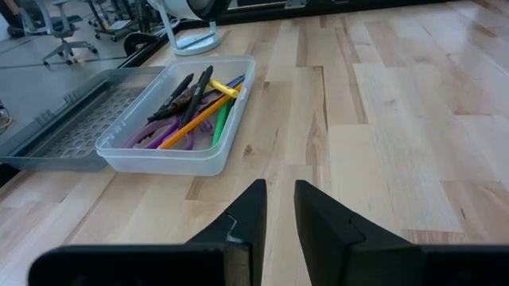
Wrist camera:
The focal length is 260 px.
Along the approach direction, how far must the gripper still advance to reach the pen located at (205,76) (centimeters)? approximately 26.3 cm
How far must the end effector travel sideways and vertically to aim directly at the pen located at (205,76) (centimeters)? left by 8.0 cm and up by 2.4 cm
Where does the orange pencil sit, left or right, with respect to the gripper? left
what depth is the orange pencil at
Answer in centimeters. approximately 29.1 cm
